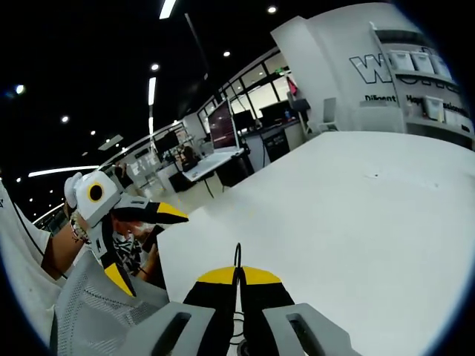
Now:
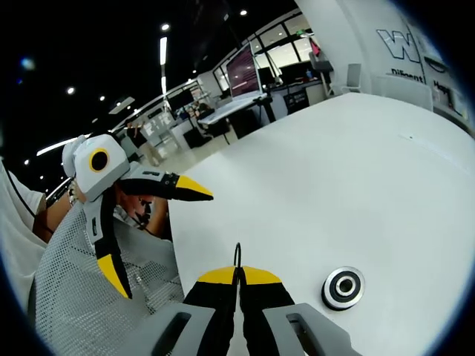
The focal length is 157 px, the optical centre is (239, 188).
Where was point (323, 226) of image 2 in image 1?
[284, 275]
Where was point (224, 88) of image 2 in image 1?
[208, 131]
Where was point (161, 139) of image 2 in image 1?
[147, 180]
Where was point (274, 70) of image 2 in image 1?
[255, 111]
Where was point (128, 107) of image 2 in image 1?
[117, 145]
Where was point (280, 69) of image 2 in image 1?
[261, 110]
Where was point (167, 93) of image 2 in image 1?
[154, 133]
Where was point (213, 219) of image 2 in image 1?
[198, 271]
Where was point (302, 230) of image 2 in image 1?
hidden
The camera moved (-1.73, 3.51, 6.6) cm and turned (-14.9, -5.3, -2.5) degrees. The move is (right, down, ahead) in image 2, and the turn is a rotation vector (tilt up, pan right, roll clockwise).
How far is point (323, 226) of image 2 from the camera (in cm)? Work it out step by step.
Same point in image 1: (284, 275)
Lens distortion: too large to triangulate
Depth ~ 17.6 cm
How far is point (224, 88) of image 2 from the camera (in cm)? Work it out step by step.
Same point in image 1: (208, 131)
Lens distortion: too large to triangulate
Depth ~ 458.1 cm
